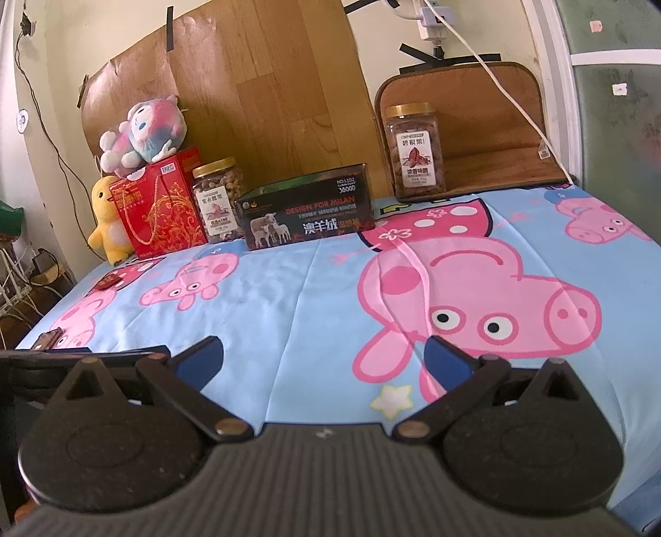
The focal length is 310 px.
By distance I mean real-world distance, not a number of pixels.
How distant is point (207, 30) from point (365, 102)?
0.376 metres

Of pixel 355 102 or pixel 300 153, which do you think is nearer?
pixel 355 102

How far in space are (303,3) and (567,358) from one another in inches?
26.33

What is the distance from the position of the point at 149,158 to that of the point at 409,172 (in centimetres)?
49.1

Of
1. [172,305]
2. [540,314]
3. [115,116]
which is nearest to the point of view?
[540,314]

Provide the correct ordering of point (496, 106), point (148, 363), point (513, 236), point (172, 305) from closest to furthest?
1. point (148, 363)
2. point (513, 236)
3. point (172, 305)
4. point (496, 106)

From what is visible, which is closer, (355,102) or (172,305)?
(172,305)

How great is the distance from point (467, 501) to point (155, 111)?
0.676 metres

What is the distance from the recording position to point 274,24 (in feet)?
1.512

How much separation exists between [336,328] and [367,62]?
51.0 cm

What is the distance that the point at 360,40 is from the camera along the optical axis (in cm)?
47.0

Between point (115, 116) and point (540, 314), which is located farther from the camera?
point (115, 116)

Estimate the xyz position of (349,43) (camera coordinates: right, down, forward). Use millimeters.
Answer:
(50, -425, 472)

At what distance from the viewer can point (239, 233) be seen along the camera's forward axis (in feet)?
1.787

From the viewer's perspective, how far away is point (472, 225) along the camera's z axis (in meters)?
0.341

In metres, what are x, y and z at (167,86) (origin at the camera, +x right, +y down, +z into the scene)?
(-0.350, -0.405, 0.541)

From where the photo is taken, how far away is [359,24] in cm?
45.3

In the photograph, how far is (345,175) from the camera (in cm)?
38.3

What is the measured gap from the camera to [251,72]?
0.517m

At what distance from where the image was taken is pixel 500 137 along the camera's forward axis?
50.0cm

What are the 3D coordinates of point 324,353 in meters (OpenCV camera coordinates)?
(0.001, 0.065, 0.224)

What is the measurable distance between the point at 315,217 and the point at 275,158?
0.264m

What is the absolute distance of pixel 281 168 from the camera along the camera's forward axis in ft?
2.016
